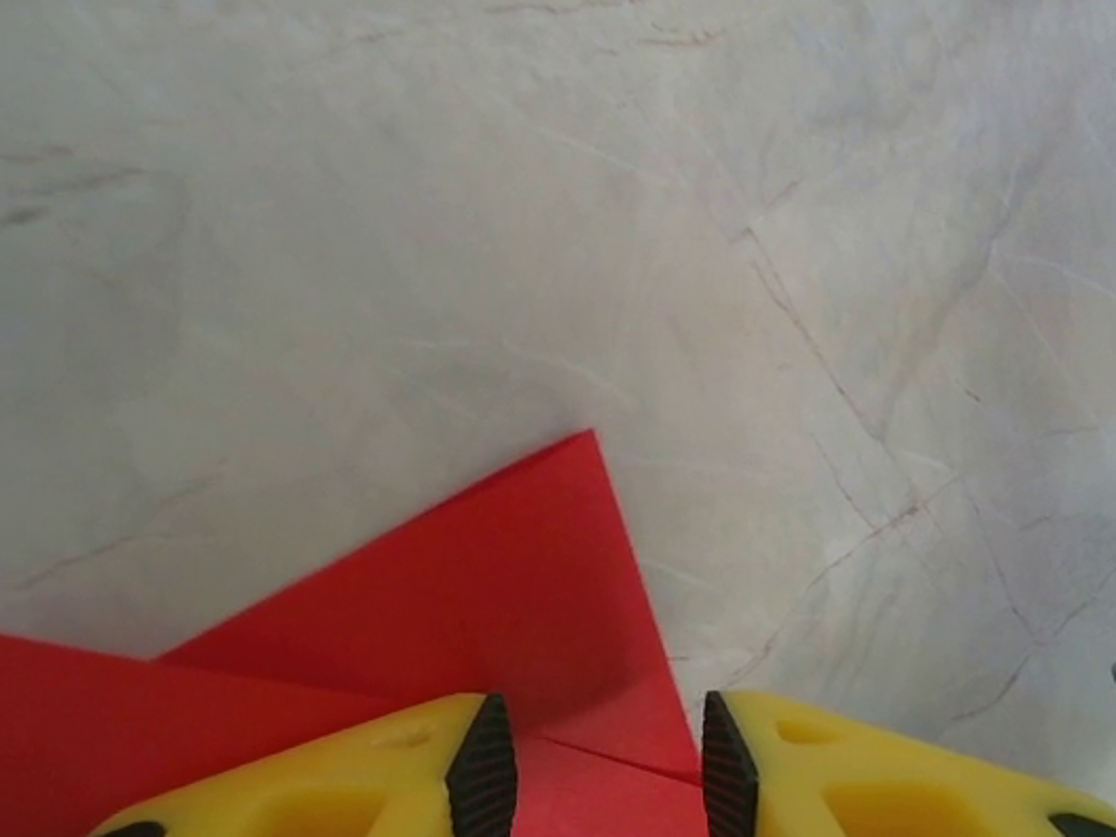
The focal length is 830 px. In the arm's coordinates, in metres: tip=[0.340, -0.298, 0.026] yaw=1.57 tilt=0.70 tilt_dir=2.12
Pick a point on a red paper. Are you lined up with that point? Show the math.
Red paper: pixel (509, 590)
Where the gripper would land if it went straight down: (569, 712)
Error right in the picture: about -0.008 m
Error up in the picture: about 0.017 m
Picture right, in the arm's axes = (cos(yaw), sin(yaw)) = (cos(1.57), sin(1.57)) = (0.001, 1.000)
Picture up, in the arm's axes = (-sin(yaw), cos(yaw)) = (-1.000, 0.001)
Move = error right * picture right + error up * picture up = -0.008 * (0.001, 1.000) + 0.017 * (-1.000, 0.001) = (-0.017, -0.008) m
Target = tip + move = (0.340, -0.298) + (-0.017, -0.008) = (0.323, -0.306) m
Length of the move = sqrt((-0.017)^2 + (-0.008)^2) = 0.019 m
Lined up (within 0.02 m)? 0.019 < 0.02, so yes
